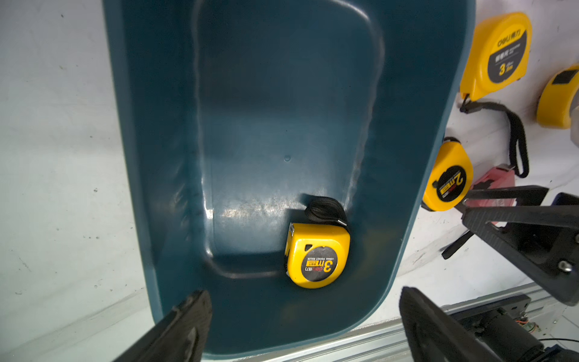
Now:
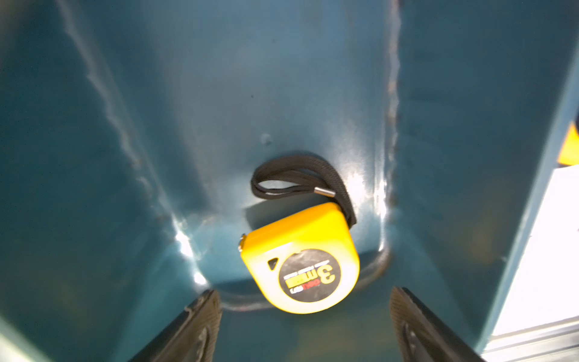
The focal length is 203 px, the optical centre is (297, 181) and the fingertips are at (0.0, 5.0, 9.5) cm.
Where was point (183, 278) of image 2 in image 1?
[198, 246]
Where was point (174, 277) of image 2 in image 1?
[191, 241]
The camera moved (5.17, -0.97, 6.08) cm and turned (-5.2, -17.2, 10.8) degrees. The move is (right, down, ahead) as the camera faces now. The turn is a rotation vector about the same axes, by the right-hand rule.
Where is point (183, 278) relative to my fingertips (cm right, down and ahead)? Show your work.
In image 1: (198, 246)
Lens distortion: small
Without the rotation = (198, 246) rotated by (5.2, 17.2, -10.8) degrees = (277, 232)
Disparity in x = 277 - 183 = 94 px
Pixels from centre = 277 - 297 = -20 px
Depth = (focal length * move right - pixels from centre * move ahead) / disparity = (203 * 5.17 - (-20) * 6.08) / 94 = (1049.51 - (-121.6)) / 94 = 1171.11 / 94 = 12.5 cm
Right of the camera ~ -7.1 cm
Down from the camera ~ 5.6 cm
Offset = (right, down, depth) - fingertips = (-7.1, 5.6, 12.5) - (0.0, 5.0, 9.5) = (-7.1, 0.6, 3.0) cm
Would the fingertips close on that exact spot? no
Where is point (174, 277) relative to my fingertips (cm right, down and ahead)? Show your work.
In image 1: (191, 241)
Lens distortion: small
Without the rotation = (191, 241) rotated by (5.2, 17.2, -10.8) degrees = (271, 228)
Disparity in x = 271 - 174 = 97 px
Pixels from centre = 271 - 297 = -26 px
Depth = (focal length * move right - pixels from centre * move ahead) / disparity = (203 * 5.17 - (-26) * 6.08) / 97 = (1049.51 - (-158.08)) / 97 = 1207.59 / 97 = 12.4 cm
Right of the camera ~ -7.5 cm
Down from the camera ~ 5.6 cm
Offset = (right, down, depth) - fingertips = (-7.5, 5.6, 12.4) - (0.0, 5.0, 9.5) = (-7.5, 0.6, 2.9) cm
Would the fingertips close on that exact spot? no
